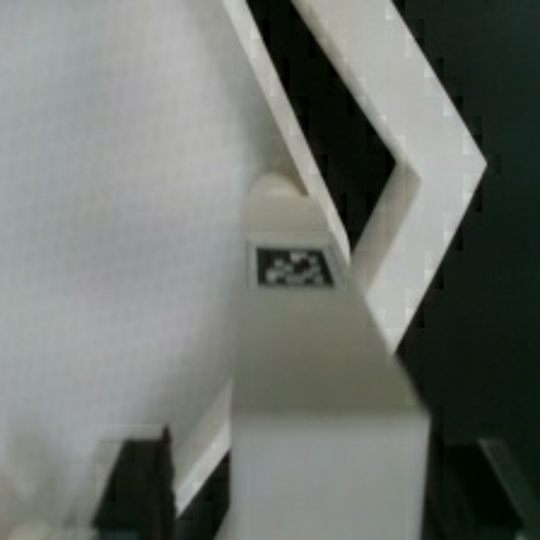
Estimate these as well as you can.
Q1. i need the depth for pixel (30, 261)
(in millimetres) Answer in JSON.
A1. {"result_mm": 181}

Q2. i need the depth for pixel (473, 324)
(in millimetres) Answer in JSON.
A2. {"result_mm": 208}

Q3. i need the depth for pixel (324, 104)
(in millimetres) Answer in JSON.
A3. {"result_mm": 183}

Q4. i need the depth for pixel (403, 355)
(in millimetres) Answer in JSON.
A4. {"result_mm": 208}

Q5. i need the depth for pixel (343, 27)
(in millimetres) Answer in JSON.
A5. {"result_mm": 148}

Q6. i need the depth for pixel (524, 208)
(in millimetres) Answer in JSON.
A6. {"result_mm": 199}

